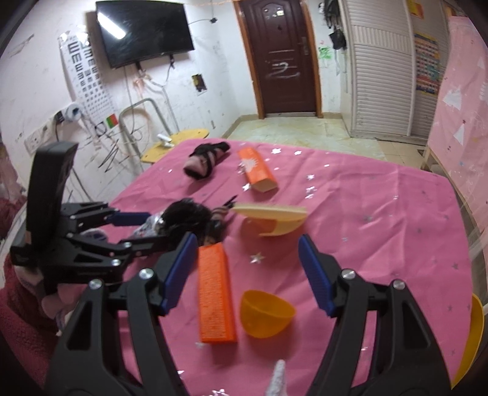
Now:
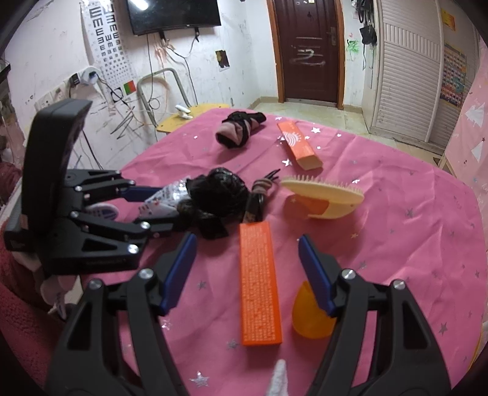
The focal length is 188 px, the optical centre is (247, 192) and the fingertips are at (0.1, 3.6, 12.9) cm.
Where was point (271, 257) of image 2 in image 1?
[225, 272]
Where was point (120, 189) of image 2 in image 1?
[107, 217]
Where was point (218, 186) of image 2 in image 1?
[185, 215]
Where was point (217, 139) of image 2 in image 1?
[185, 173]
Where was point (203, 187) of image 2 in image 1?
[173, 217]
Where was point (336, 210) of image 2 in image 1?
[284, 227]
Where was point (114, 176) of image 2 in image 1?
[102, 206]
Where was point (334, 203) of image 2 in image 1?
[281, 221]
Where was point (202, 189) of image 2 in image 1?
[173, 219]
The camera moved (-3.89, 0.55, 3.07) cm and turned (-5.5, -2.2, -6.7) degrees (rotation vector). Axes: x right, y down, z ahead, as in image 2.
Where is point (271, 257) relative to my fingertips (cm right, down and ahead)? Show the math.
In image 1: (225, 272)
Lens distortion: too large to triangulate
Estimated depth ≈ 12.3 cm
Right of the camera ≈ 1.7 cm
Down from the camera ≈ 4.5 cm
Offset = (right, down, depth) − fingertips = (1.7, 4.5, 12.3) − (0.1, 3.6, 12.9) = (1.6, 0.9, -0.6) cm
Would closing now pinch that exact spot? yes
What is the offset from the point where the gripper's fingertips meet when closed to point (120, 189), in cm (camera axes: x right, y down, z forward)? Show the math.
In image 1: (107, 217)
Lens distortion: too large to triangulate
Estimated depth ≈ 16.2 cm
Right of the camera ≈ -13.2 cm
Down from the camera ≈ -0.2 cm
Offset = (right, down, depth) − fingertips = (-13.2, -0.2, 16.2) − (0.1, 3.6, 12.9) = (-13.3, -3.8, 3.3) cm
Would closing now pinch that exact spot? no
